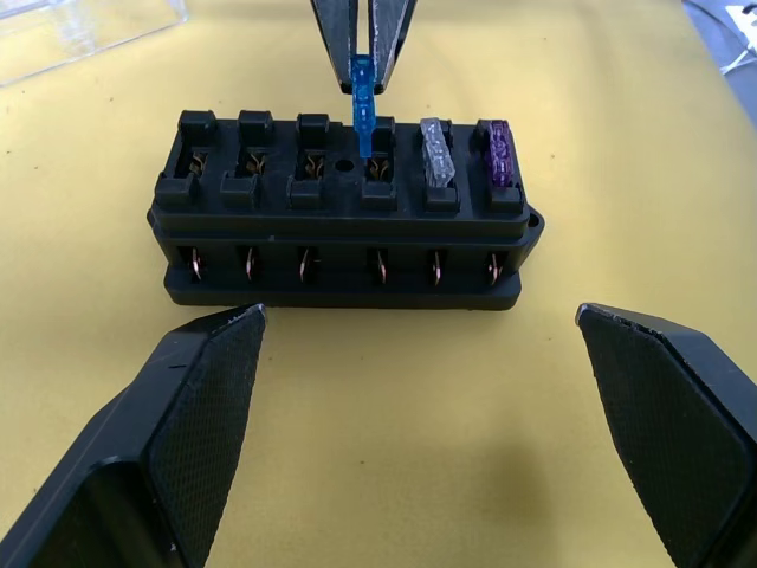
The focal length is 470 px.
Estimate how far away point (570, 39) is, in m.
0.20
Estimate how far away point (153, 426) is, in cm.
5.7
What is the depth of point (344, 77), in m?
0.10
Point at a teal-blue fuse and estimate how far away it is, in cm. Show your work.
Position in the image: (366, 105)
Edges: (362, 54), (364, 158)
Apparent size = √((364 − 362)² + (158 − 54)²) = 104 px
Real size ≈ 2.3 cm
Distance from the camera = focal length × real size ÷ apparent size = 470 × 2.3 ÷ 104 = 10.4 cm
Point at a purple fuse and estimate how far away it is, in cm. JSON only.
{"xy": [498, 150], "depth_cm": 11.1}
